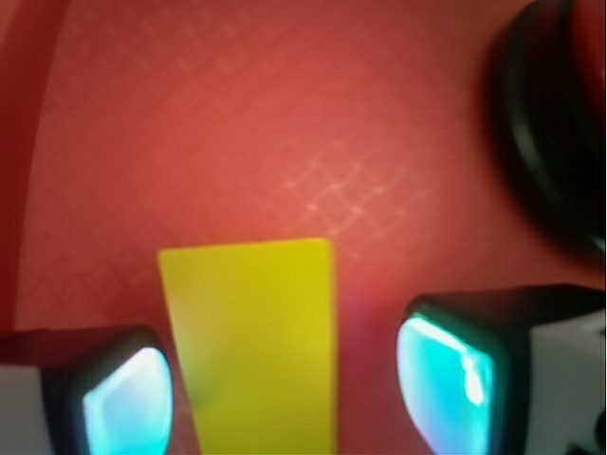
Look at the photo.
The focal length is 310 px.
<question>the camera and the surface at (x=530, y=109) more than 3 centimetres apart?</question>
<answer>Yes</answer>
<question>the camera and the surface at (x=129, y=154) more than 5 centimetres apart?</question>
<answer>Yes</answer>
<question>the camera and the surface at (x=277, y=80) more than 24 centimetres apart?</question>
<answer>No</answer>
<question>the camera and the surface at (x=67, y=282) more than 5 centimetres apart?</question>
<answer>Yes</answer>
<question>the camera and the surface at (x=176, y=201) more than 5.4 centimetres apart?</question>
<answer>Yes</answer>
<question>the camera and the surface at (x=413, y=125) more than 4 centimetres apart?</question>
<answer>Yes</answer>
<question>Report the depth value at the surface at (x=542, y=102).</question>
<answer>7.8 centimetres</answer>
